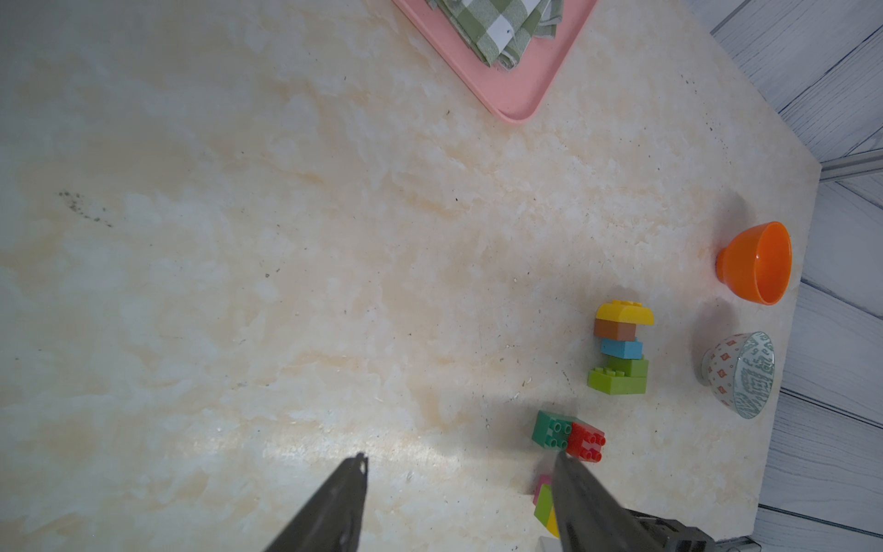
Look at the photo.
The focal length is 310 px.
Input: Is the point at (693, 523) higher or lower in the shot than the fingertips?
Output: lower
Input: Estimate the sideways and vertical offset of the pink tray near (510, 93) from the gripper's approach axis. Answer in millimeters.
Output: right 56 millimeters; up 114 millimeters
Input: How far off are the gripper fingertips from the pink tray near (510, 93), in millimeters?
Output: 306 millimeters
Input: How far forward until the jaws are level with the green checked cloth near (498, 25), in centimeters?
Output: 27.6 centimeters
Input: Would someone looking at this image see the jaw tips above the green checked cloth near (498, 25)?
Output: no
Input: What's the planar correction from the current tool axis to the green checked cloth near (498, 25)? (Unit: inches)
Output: right 1.6 inches; up 6.3 inches
